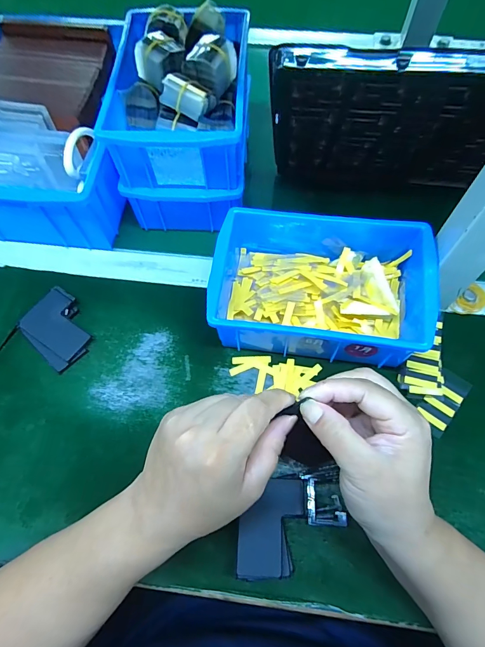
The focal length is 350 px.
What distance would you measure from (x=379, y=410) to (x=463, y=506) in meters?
0.176

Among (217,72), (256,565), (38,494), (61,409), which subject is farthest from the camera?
(217,72)

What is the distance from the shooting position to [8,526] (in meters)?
0.286

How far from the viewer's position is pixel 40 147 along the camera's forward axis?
0.424 metres

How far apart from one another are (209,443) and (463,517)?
26.0 centimetres

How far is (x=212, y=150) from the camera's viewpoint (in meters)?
0.361

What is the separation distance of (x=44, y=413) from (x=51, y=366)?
0.050m

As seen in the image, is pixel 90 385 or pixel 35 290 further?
pixel 35 290

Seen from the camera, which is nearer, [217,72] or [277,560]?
[277,560]

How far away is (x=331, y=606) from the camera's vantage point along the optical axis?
25.0 centimetres

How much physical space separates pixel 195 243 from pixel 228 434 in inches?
13.56

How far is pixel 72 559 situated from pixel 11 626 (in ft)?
0.187

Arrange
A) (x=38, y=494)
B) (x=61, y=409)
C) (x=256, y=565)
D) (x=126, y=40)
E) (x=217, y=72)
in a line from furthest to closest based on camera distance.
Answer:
(x=126, y=40)
(x=217, y=72)
(x=61, y=409)
(x=38, y=494)
(x=256, y=565)

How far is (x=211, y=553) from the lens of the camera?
0.274 m

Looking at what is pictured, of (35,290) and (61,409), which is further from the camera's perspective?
(35,290)

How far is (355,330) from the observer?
1.151ft

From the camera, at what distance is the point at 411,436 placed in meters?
0.202

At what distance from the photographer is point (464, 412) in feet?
1.079

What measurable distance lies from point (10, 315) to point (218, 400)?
307 mm

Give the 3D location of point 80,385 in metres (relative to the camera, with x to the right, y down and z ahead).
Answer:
(-0.165, 0.068, 0.355)

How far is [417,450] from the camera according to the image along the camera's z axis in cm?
20.1

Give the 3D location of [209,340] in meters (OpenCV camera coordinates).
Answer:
(-0.035, 0.024, 0.380)

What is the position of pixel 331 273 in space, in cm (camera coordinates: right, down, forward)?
(9.6, -4.6, 39.3)
